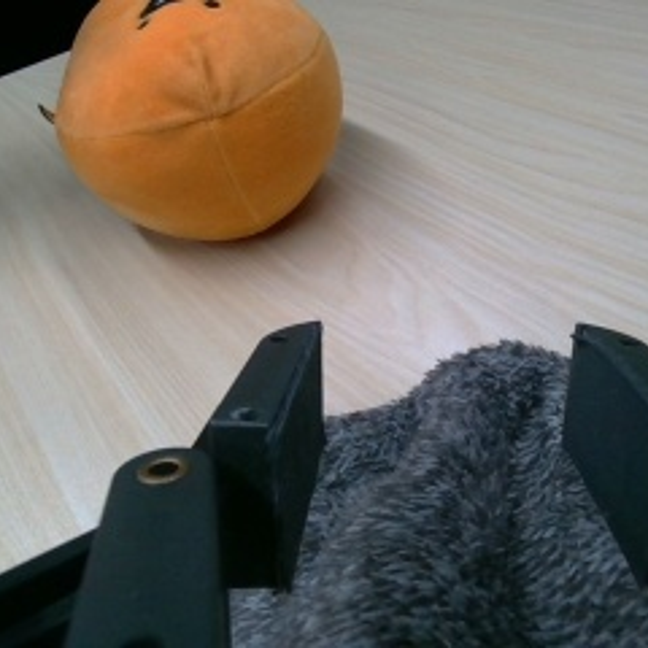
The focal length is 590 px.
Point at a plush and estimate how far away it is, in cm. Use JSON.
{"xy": [195, 117], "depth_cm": 22.0}
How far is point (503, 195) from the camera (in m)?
0.280
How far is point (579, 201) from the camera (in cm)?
26.8
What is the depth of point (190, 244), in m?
0.292
